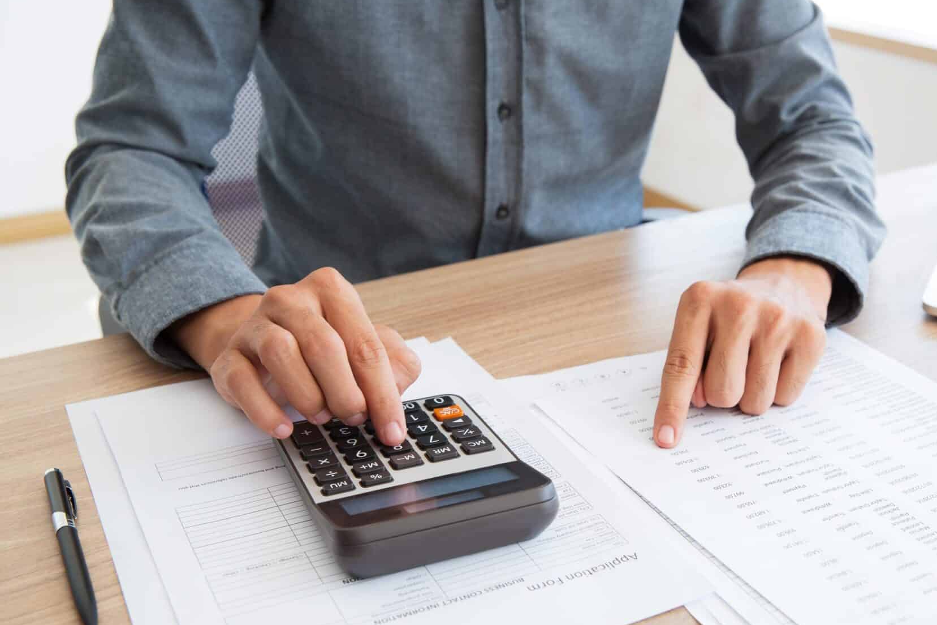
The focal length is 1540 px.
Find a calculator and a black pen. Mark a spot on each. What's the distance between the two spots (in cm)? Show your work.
Calculator: pixel (417, 487), depth ~ 84.2 cm
Black pen: pixel (70, 545), depth ~ 82.8 cm
Gap across the image ~ 18.7 cm
Depth gap = 84.2 - 82.8 = 1.4 cm
Straight-line distance = sqrt(gap across the image**2 + depth gap**2) = sqrt(18.7**2 + 1.4**2) = 18.8 cm
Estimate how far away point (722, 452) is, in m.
0.942
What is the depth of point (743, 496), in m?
0.890
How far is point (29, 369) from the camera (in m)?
1.038
